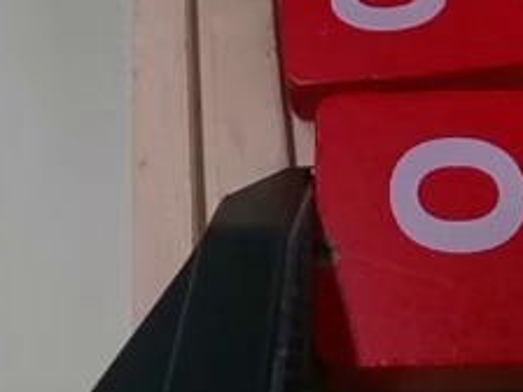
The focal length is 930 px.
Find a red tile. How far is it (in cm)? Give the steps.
Pixel: (463, 204)
Edge pixels: (472, 92), (472, 390)
Size in the image = 390 - 92 = 298 px
True size ≈ 3.1 cm
Depth = focal length · true size / size in the image = 930 · 3.1 / 298 = 9.7 cm
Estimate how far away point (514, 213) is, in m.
0.09
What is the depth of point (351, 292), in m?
0.09
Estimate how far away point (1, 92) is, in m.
0.13
